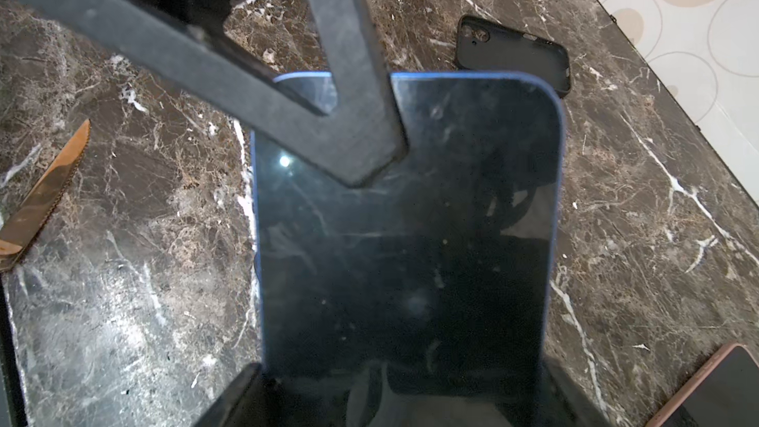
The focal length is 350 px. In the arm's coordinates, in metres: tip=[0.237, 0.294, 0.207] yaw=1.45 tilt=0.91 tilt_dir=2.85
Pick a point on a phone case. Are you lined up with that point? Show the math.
Phone case: pixel (718, 357)
Where the gripper would land if it went straight down: (397, 379)
Error right in the picture ≈ 0.356 m
Error up in the picture ≈ 0.001 m
Picture right, in the arm's axes = (cos(yaw), sin(yaw)) = (cos(1.45), sin(1.45)) = (0.121, 0.993)
Picture up, in the arm's axes = (-sin(yaw), cos(yaw)) = (-0.993, 0.121)
Move = error right · picture right + error up · picture up = 0.356 · (0.121, 0.993) + 0.001 · (-0.993, 0.121) = (0.042, 0.354) m
New position = tip + move = (0.237, 0.294) + (0.042, 0.354) = (0.279, 0.648) m
Distance to move = √(0.042² + 0.354²) = 0.356 m
Lined up (within 0.02 m)? 0.356 ≥ 0.02, so no
